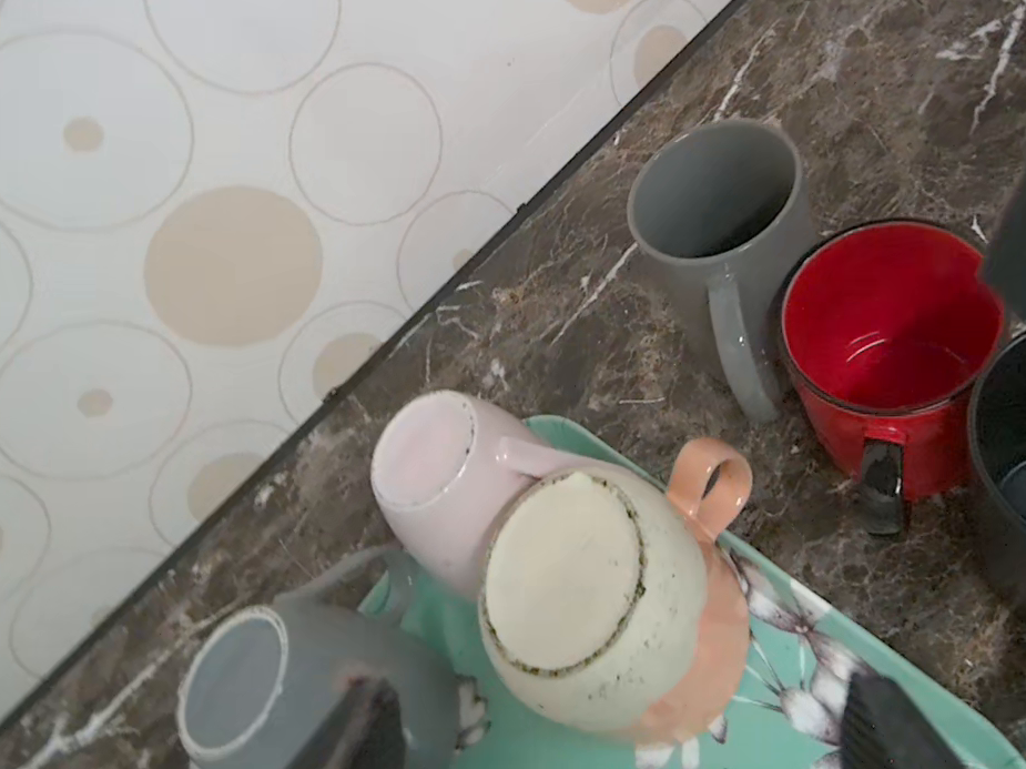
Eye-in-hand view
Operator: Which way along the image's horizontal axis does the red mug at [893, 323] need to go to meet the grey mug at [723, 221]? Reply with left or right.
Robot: left
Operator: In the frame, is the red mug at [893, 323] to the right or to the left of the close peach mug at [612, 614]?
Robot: right
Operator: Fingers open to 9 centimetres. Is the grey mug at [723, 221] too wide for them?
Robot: No.
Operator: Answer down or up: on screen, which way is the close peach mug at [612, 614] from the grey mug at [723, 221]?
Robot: down
